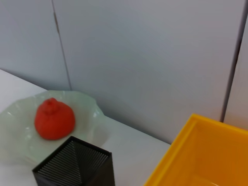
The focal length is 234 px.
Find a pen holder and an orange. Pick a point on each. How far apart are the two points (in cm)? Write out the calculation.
Pen holder: at (74, 164), depth ≈ 31.6 cm
Orange: at (54, 118), depth ≈ 46.3 cm
Offset in the image plane ≈ 8.5 cm
Depth offset = 46.3 - 31.6 = 14.7 cm
Straight-line distance = √(offset in the image plane² + depth offset²) = √(8.5² + 14.7²) = 17.0 cm
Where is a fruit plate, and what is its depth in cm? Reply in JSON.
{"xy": [90, 105], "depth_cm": 53.1}
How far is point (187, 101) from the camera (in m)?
0.448
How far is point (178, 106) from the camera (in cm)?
46.6
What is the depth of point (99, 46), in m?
0.507
